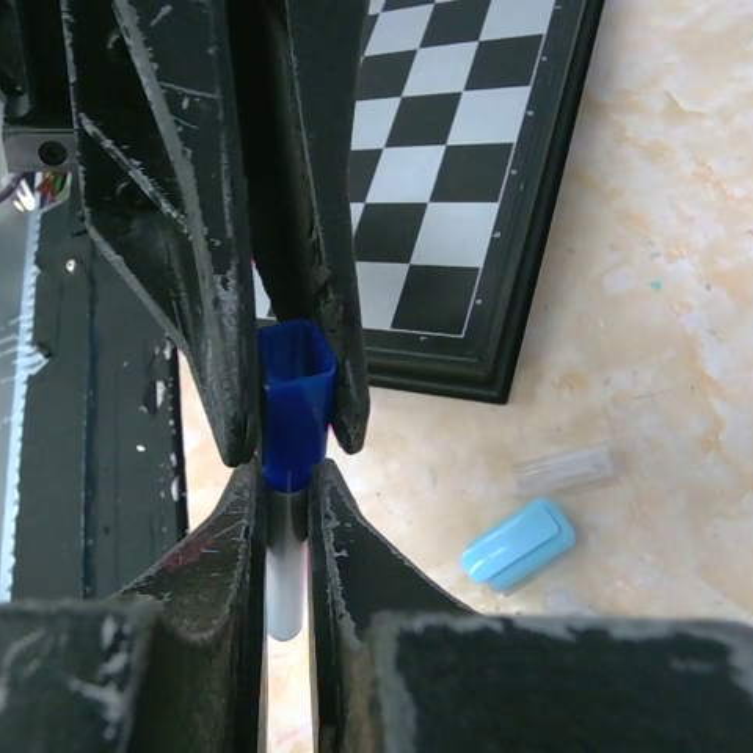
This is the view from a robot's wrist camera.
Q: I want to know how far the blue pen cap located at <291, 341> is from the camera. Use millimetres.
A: approx. 108 millimetres
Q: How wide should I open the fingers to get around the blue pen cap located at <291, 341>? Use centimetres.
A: approx. 1.1 centimetres
